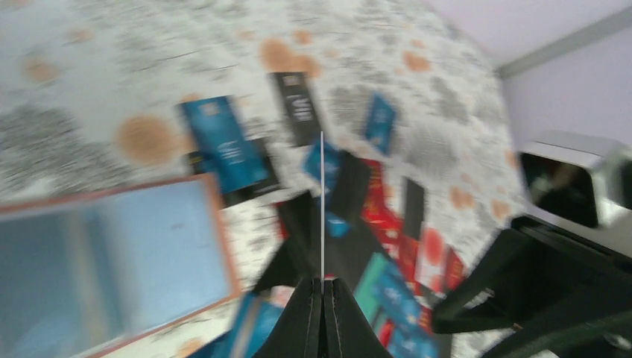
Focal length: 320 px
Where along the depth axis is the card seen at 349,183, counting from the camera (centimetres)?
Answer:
Maybe 37.8 centimetres.
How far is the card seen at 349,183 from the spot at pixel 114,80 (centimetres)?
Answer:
The distance is about 24.8 centimetres.
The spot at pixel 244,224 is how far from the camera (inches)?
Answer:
Its depth is about 11.2 inches.
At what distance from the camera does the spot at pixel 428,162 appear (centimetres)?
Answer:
The spot at pixel 428,162 sits about 50.1 centimetres away.
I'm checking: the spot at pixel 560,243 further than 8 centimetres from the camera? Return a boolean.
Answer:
true
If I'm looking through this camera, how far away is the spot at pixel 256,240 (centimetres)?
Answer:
The spot at pixel 256,240 sits about 29.0 centimetres away.
